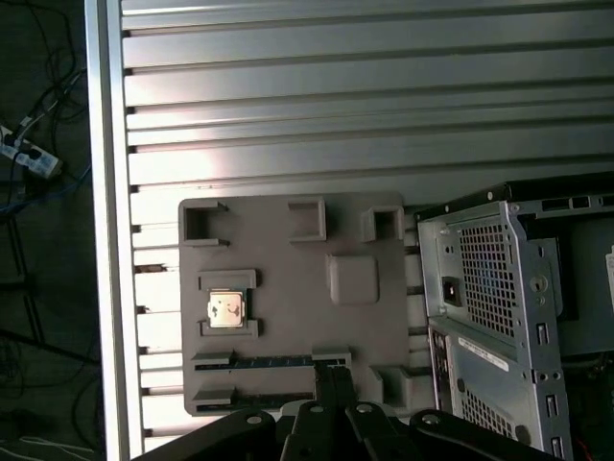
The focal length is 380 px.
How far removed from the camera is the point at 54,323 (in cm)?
118.9

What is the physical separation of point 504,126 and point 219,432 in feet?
1.31

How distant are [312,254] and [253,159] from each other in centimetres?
11.1

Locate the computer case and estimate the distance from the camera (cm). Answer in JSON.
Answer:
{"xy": [489, 289], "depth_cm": 27.1}

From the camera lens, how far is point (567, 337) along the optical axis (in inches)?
8.49

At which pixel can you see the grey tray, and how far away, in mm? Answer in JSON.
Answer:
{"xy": [289, 279], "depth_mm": 368}

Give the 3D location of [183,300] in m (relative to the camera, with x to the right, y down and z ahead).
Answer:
(-0.119, 0.062, 0.366)

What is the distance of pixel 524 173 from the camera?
1.252 feet

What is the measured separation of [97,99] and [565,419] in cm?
45.6

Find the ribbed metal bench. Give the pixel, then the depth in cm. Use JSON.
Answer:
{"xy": [336, 96], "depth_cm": 38.3}

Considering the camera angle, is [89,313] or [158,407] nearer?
[158,407]

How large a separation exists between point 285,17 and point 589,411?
1.591ft

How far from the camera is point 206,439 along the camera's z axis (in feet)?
0.31

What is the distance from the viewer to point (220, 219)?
1.212ft

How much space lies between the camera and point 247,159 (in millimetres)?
379

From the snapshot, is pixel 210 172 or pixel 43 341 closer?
pixel 210 172

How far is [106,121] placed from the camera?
37.9 centimetres

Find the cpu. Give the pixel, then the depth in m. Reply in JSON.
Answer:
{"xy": [227, 309], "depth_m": 0.352}

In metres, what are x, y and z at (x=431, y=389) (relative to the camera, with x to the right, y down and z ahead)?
(0.121, 0.150, 0.368)

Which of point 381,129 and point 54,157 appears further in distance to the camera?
point 54,157

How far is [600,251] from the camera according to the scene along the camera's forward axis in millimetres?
218
